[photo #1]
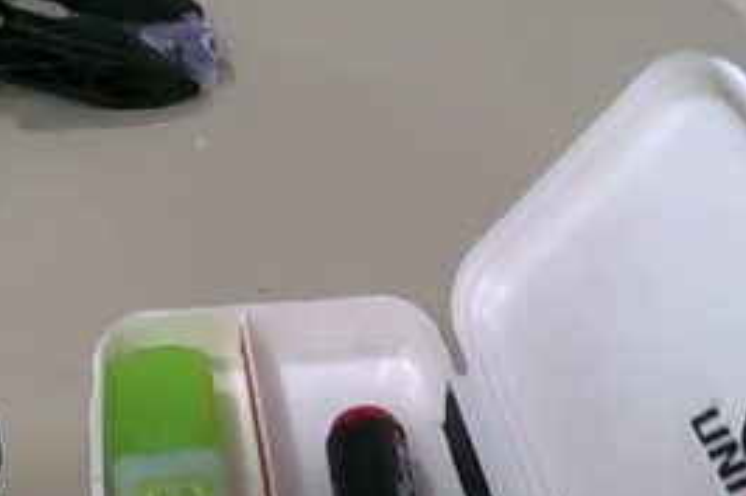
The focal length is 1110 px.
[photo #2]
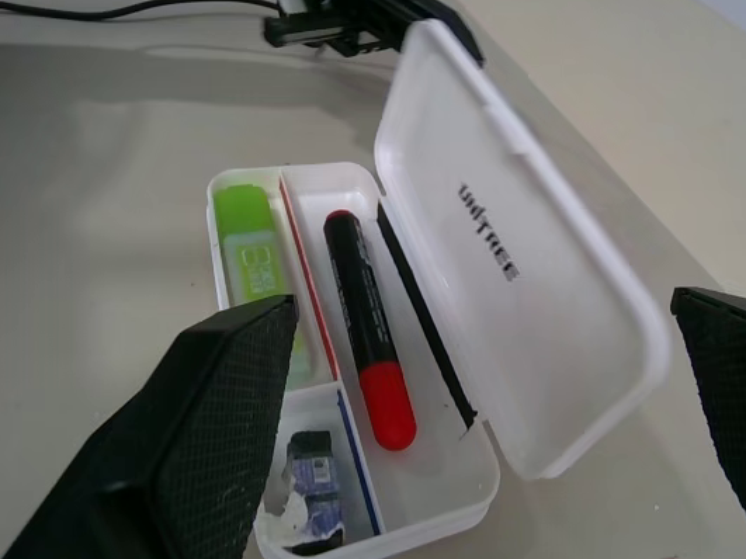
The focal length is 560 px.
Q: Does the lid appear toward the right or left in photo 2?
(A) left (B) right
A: (B)
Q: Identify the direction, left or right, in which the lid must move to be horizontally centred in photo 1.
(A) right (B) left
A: (A)
